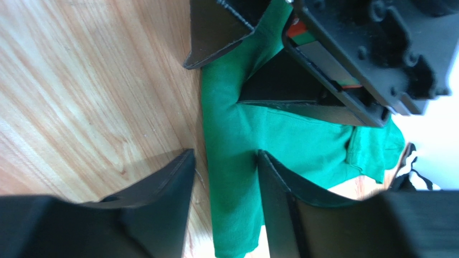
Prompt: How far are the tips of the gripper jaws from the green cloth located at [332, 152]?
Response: The gap is 179 mm.

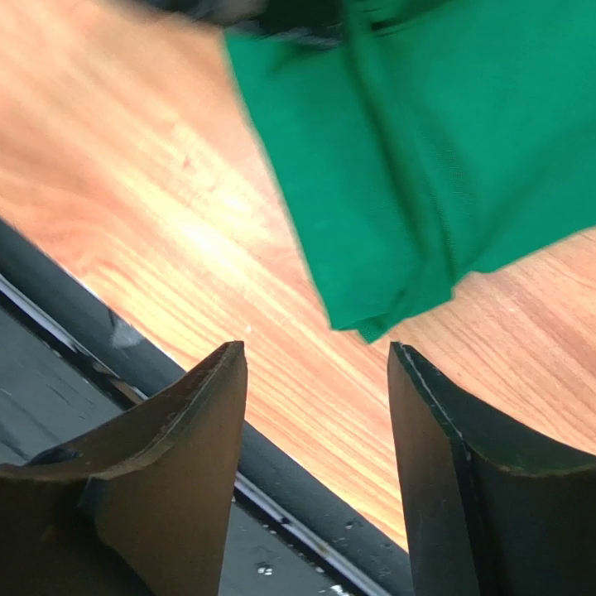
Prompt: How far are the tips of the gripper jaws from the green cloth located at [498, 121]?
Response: The gap is 124 mm.

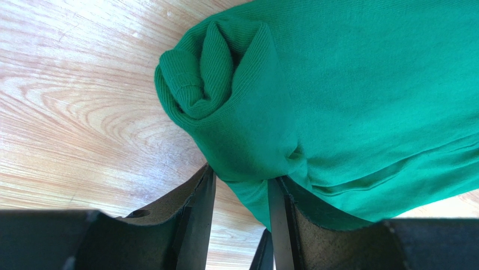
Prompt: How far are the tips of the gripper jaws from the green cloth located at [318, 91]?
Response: The gap is 63 mm.

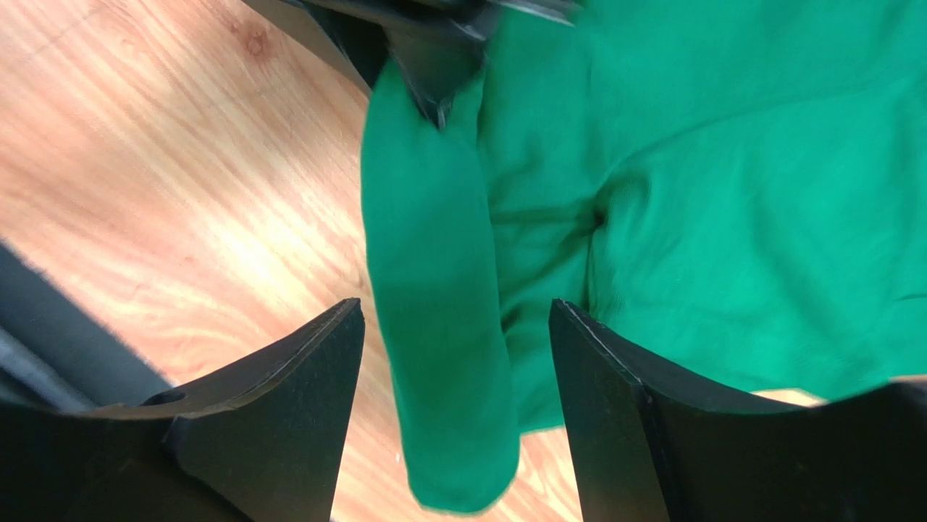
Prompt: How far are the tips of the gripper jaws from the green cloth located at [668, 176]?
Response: The gap is 123 mm.

